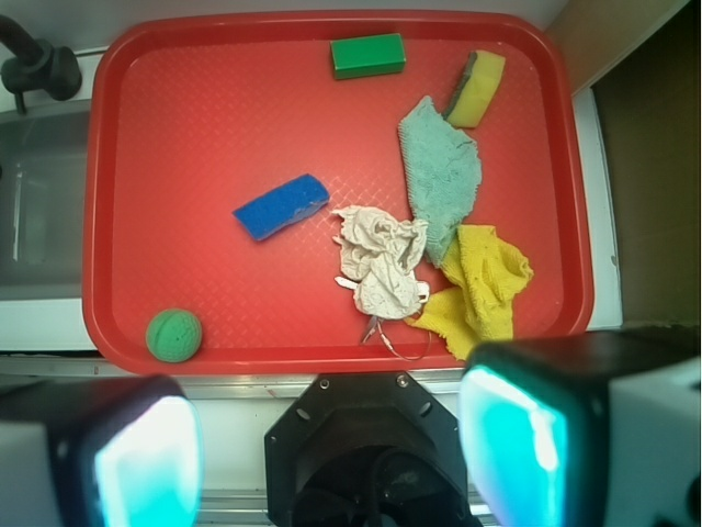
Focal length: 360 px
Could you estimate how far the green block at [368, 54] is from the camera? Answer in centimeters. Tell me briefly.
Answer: From where the picture was taken, the green block at [368, 54] is about 29.5 cm away.
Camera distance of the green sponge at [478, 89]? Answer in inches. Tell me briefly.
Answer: Along the camera's viewing axis, the green sponge at [478, 89] is 10.6 in out.
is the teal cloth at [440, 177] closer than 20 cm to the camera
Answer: No
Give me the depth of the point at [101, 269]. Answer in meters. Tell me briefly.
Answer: The camera is separated from the point at [101, 269] by 0.280 m.
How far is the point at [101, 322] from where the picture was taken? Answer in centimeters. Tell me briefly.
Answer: The range from the camera to the point at [101, 322] is 27.4 cm.
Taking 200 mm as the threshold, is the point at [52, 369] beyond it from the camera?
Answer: Yes
